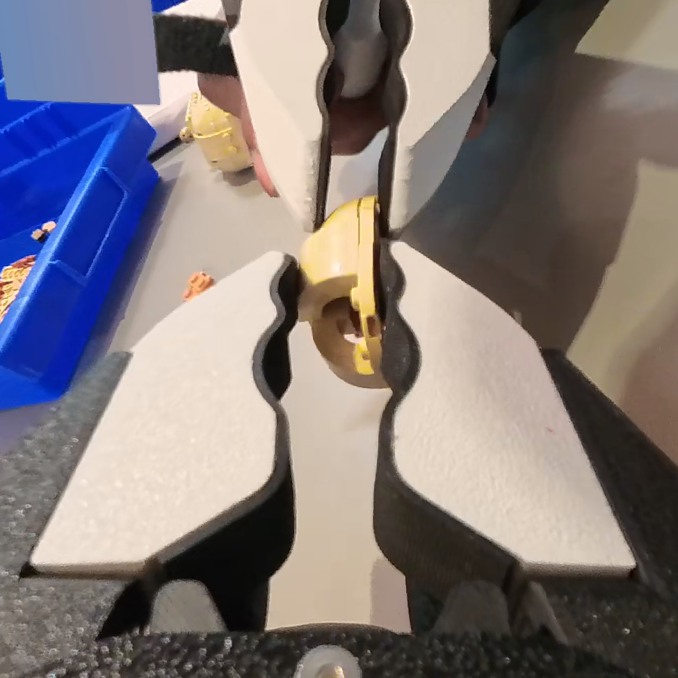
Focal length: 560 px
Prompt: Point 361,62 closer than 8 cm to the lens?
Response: nope

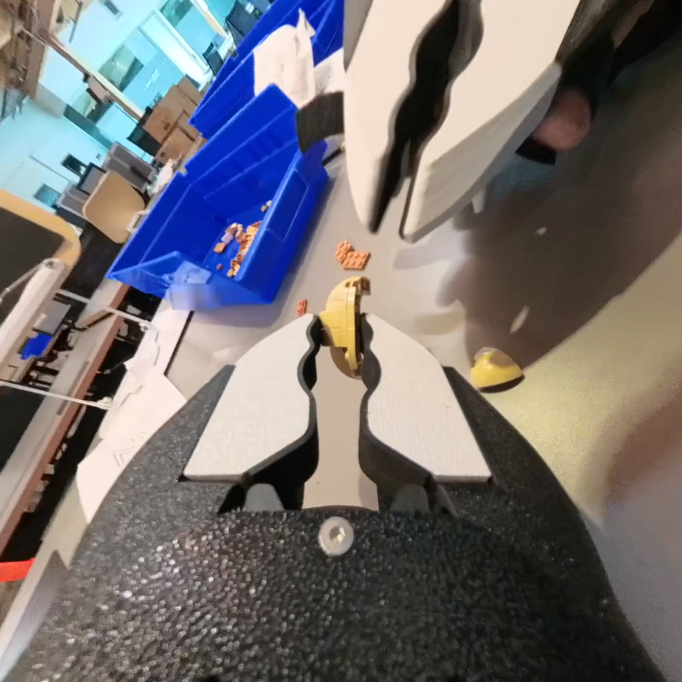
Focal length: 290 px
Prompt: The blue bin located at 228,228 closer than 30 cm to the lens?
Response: nope

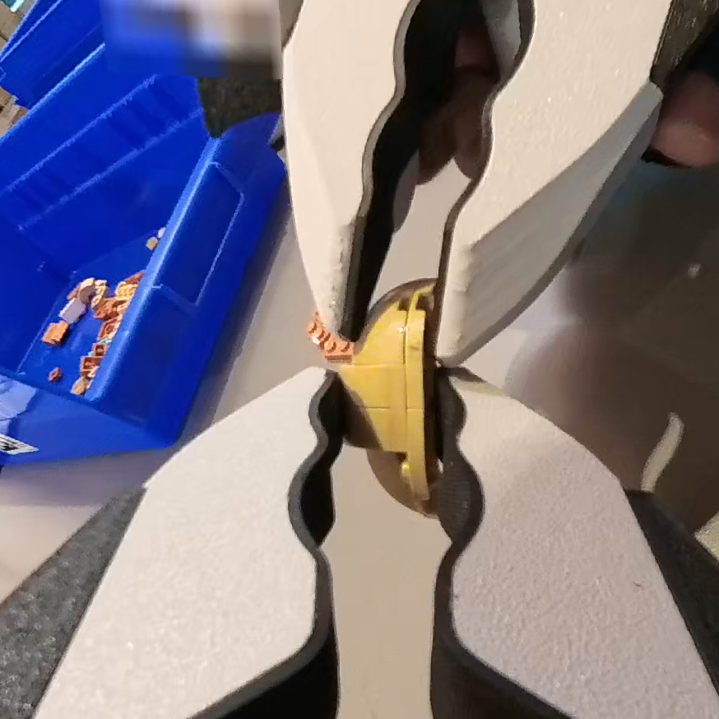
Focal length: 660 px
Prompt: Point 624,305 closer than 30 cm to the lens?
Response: yep

